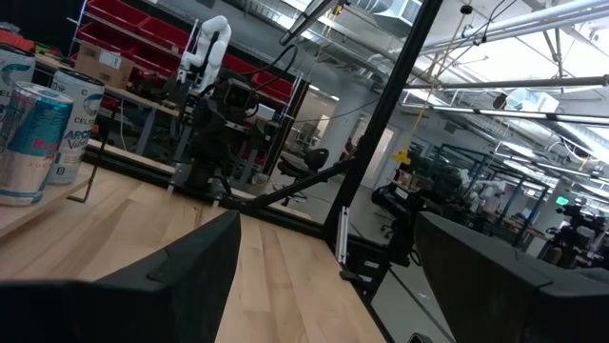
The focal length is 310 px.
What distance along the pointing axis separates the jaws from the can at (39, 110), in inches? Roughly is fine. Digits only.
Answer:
9
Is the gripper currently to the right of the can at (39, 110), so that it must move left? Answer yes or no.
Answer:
Yes.
